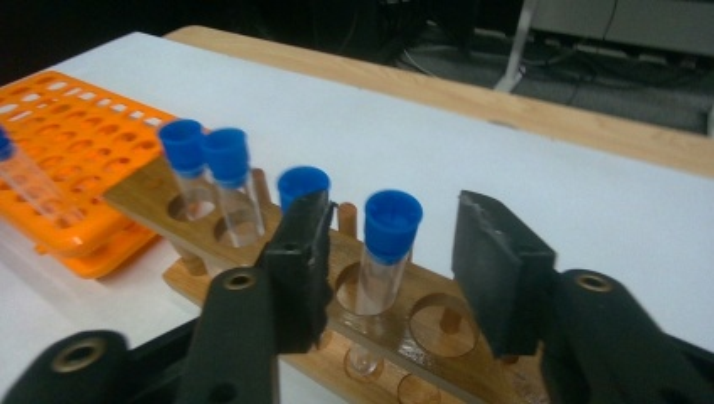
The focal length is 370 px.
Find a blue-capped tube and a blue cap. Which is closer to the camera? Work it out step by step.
Blue-capped tube: at (226, 155), depth ≈ 12.8 cm
Blue cap: at (393, 209), depth ≈ 10.5 cm
Depths: 10.5 < 12.8
Closer: blue cap
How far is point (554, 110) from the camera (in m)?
0.392
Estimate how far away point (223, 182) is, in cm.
13.6
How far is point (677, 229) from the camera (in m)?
0.247
